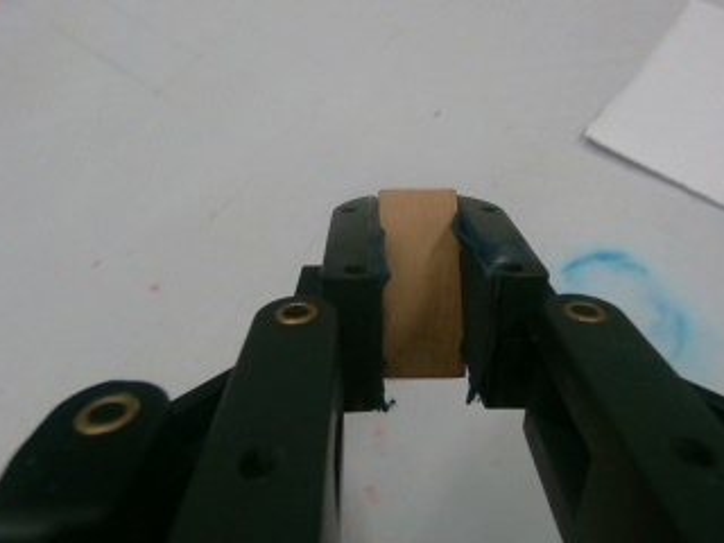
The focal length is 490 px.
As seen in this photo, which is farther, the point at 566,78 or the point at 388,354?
the point at 566,78

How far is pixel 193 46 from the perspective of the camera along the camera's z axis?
0.267 meters

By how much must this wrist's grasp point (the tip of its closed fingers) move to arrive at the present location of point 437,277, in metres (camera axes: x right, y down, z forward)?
(0.005, 0.006, -0.006)

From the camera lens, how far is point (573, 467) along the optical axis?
71mm

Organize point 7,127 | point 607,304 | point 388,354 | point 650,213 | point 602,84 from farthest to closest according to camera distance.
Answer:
1. point 7,127
2. point 602,84
3. point 650,213
4. point 388,354
5. point 607,304

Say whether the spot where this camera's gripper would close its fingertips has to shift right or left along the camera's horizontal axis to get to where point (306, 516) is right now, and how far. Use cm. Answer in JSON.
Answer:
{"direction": "left", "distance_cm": 1.6}

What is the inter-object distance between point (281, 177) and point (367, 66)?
73 mm

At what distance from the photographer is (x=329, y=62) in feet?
0.806

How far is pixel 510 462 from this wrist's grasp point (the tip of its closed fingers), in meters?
0.091

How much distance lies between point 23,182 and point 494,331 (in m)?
0.251

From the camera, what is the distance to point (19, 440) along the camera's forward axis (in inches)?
7.41

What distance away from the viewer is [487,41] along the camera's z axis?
23.4 centimetres

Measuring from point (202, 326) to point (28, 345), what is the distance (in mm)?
74

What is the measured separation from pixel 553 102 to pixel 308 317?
184 millimetres

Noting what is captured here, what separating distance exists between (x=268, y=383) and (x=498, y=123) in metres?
0.184

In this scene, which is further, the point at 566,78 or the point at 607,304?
the point at 566,78

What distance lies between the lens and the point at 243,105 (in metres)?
0.243

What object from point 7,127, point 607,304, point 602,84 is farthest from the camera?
point 7,127

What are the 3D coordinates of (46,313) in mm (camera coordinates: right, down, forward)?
(-130, 17, 210)

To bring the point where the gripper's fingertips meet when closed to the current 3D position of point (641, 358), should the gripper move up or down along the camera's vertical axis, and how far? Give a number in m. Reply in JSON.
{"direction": "down", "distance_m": 0.017}

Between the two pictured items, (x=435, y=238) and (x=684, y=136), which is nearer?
(x=435, y=238)

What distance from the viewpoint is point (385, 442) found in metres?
0.166

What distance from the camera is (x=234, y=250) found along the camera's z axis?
0.683ft

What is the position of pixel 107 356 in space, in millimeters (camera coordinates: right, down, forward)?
(-99, 33, 197)

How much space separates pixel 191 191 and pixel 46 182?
7.6 centimetres

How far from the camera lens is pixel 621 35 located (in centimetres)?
22.3

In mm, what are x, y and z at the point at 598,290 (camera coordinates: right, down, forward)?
(87, 7, 175)
